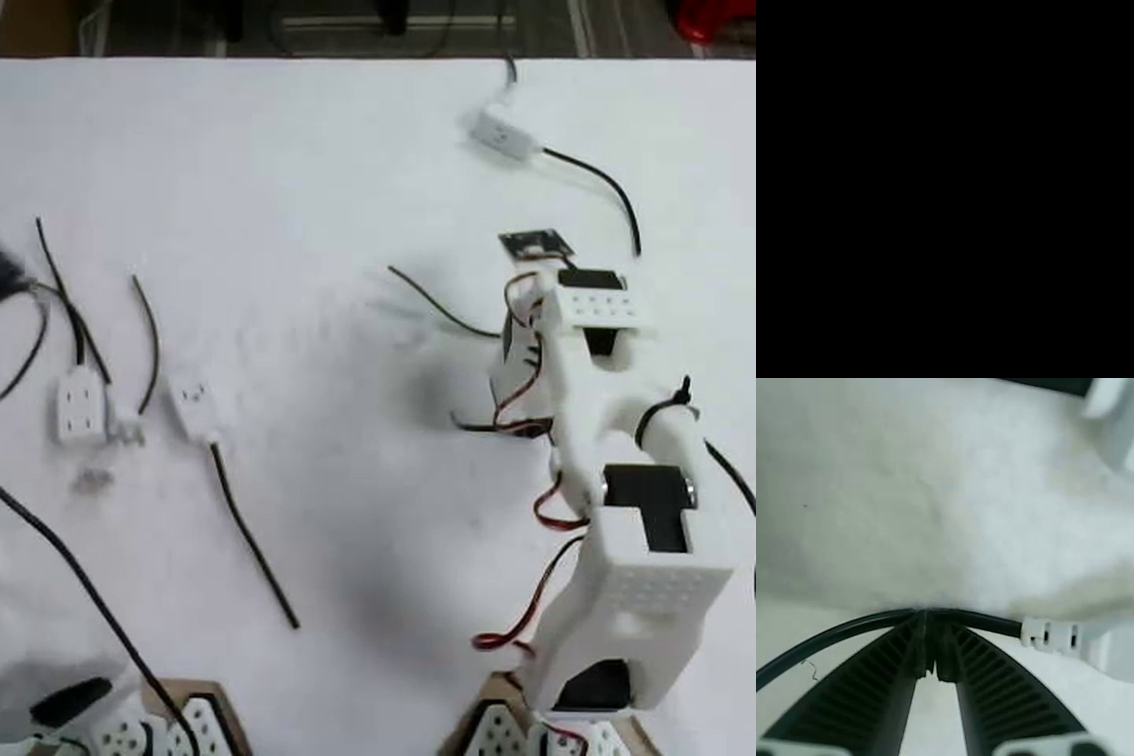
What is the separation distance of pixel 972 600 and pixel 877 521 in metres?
0.043

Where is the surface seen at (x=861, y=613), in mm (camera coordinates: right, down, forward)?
(-31, 17, 151)

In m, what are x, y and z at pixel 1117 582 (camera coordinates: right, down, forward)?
(0.060, 0.006, 0.138)

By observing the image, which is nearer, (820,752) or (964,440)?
(820,752)

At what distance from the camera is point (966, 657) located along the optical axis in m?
0.111

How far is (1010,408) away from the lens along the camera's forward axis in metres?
0.113

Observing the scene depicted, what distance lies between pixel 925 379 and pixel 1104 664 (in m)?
0.102

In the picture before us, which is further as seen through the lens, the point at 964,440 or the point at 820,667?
the point at 820,667

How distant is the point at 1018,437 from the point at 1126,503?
1.58 inches

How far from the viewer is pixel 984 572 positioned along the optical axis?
139 mm

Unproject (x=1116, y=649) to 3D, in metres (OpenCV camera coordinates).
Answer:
(0.055, 0.026, 0.127)

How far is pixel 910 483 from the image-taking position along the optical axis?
0.125 metres

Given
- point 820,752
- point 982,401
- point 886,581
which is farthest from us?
point 886,581

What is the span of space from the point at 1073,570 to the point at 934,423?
6.6cm

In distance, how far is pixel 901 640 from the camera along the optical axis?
0.392 ft

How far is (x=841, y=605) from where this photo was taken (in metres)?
0.148

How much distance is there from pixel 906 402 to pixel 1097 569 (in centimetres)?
8.1

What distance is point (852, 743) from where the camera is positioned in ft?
0.274

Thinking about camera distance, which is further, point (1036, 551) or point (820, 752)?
point (1036, 551)

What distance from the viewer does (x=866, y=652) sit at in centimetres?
11.1

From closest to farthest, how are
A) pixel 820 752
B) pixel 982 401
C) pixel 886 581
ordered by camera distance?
pixel 820 752 → pixel 982 401 → pixel 886 581

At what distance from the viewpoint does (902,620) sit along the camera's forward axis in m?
0.143

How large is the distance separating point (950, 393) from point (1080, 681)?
0.377 feet
